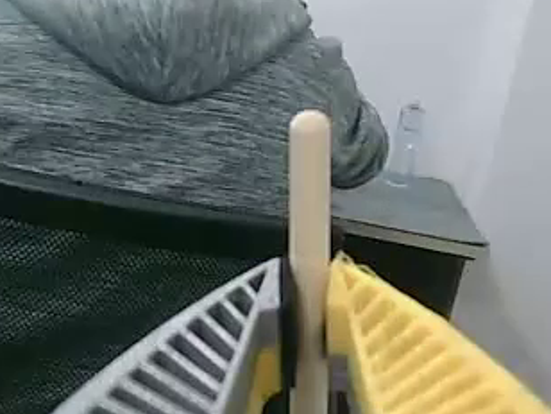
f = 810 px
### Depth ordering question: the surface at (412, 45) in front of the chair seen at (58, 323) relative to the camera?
no

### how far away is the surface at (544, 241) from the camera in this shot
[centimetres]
146.5 centimetres

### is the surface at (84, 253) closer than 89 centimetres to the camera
yes

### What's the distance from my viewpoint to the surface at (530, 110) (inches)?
61.2 inches

